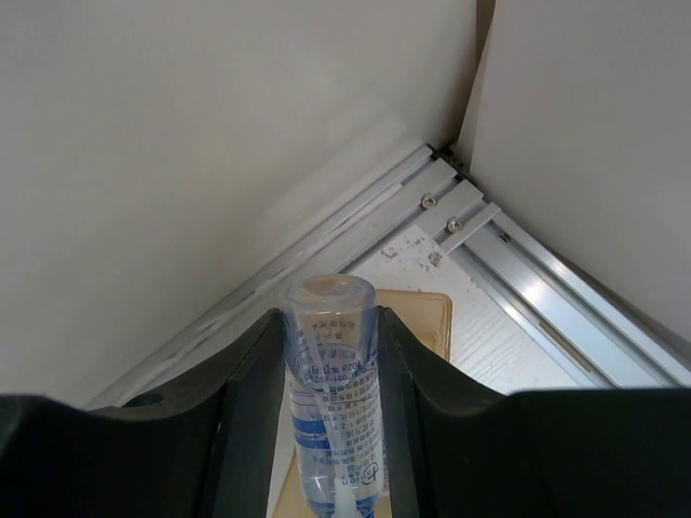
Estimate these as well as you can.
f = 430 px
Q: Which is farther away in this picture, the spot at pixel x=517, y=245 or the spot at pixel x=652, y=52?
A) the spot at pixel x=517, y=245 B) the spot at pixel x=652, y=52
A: A
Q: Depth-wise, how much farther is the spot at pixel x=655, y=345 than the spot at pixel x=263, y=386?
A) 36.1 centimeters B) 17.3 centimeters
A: B
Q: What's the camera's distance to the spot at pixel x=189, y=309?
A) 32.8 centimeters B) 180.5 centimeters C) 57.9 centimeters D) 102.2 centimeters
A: A
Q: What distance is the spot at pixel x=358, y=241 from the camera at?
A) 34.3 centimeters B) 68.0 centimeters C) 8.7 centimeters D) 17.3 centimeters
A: A
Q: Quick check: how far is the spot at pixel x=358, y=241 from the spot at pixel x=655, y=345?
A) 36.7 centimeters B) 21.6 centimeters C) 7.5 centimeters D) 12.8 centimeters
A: B
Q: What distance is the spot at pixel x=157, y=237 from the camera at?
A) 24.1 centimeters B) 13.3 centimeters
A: A
